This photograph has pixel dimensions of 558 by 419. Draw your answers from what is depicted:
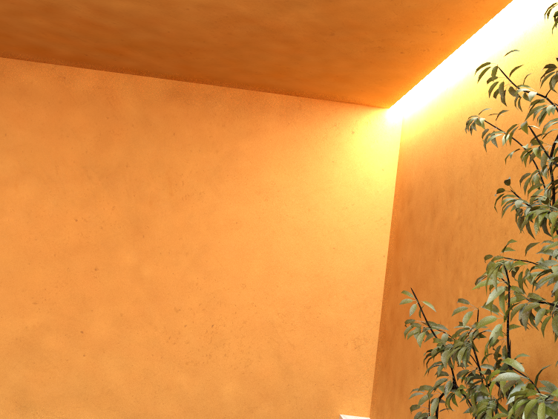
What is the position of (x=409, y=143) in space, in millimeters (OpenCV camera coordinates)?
(1048, -532, 5337)

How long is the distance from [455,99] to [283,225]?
5.99 ft

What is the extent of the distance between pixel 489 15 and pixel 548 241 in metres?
1.47

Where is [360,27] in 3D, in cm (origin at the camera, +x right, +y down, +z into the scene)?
(47, -105, 386)

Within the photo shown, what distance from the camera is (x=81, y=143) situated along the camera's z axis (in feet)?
17.8

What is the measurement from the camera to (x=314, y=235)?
18.2 feet

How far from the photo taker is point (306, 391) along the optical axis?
545cm

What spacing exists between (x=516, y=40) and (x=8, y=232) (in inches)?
160

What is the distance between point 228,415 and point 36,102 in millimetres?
3048

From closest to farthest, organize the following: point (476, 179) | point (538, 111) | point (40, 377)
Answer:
1. point (538, 111)
2. point (476, 179)
3. point (40, 377)

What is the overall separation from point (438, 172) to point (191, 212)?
2.07 metres

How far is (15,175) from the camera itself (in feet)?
17.6

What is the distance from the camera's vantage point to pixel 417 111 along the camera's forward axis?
524 centimetres

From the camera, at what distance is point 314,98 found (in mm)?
5609

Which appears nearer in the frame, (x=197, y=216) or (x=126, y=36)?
(x=126, y=36)

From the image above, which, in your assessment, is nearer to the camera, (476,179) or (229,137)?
(476,179)

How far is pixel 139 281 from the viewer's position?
540 cm

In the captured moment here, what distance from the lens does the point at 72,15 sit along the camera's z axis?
4189 mm

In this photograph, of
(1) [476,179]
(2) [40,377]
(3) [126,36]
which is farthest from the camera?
(2) [40,377]

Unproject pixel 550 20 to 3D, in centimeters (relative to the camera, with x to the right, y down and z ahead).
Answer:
(126, -87, 312)

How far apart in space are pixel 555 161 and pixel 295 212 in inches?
131
